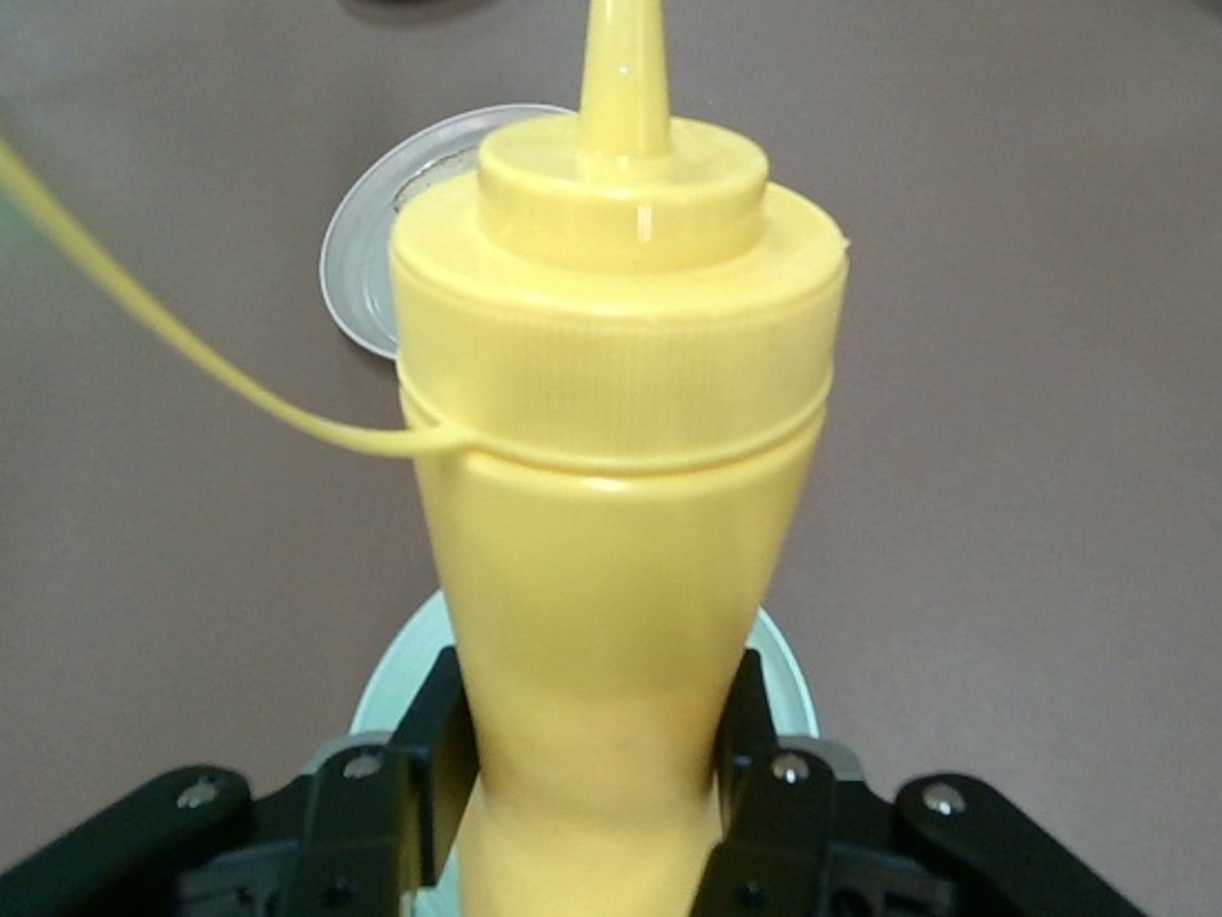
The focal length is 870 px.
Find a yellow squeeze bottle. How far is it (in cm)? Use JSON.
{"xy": [618, 302], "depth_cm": 9.4}
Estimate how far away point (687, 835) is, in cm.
15.1
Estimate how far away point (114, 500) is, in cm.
48.8
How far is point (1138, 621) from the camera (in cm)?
35.4
